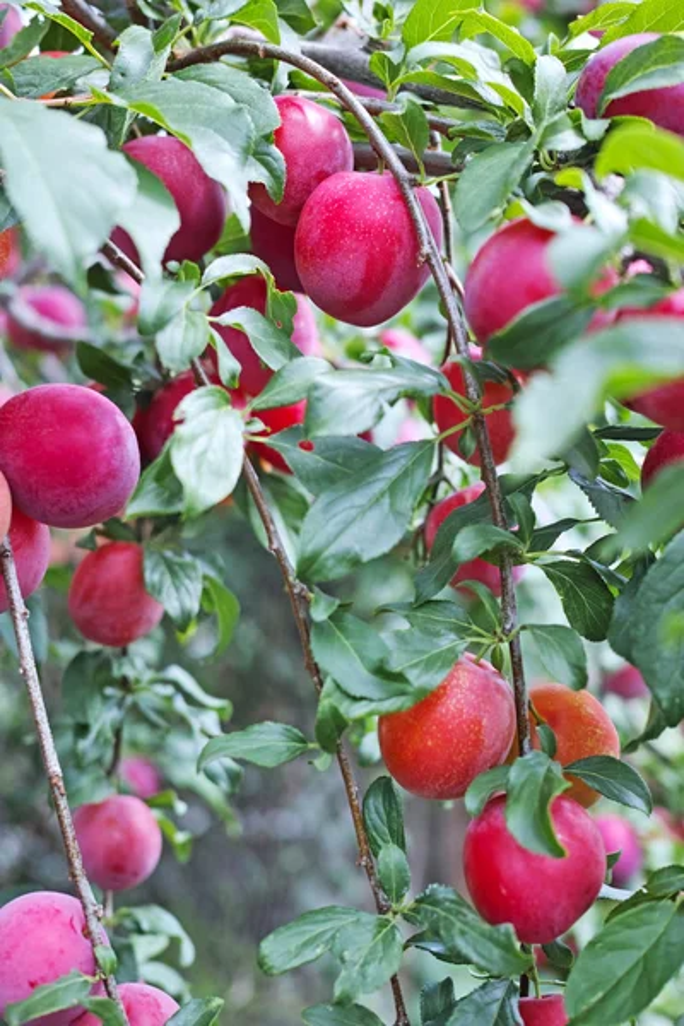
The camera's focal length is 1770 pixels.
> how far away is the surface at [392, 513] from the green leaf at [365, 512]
0.8 centimeters.
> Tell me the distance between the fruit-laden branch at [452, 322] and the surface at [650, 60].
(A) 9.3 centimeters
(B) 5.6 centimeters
(A) 9.3 centimeters
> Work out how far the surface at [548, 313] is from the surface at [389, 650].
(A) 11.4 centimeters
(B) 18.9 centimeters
(A) 11.4 centimeters
